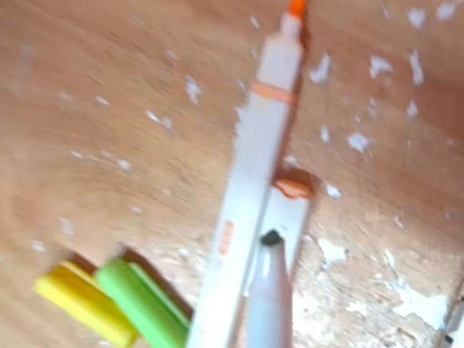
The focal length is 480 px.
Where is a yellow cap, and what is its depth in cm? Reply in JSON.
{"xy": [69, 287], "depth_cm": 17.9}
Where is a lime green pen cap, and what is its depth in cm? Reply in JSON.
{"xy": [131, 287], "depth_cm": 17.2}
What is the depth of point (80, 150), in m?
0.181
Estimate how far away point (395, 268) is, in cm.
15.3
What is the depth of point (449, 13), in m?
0.141
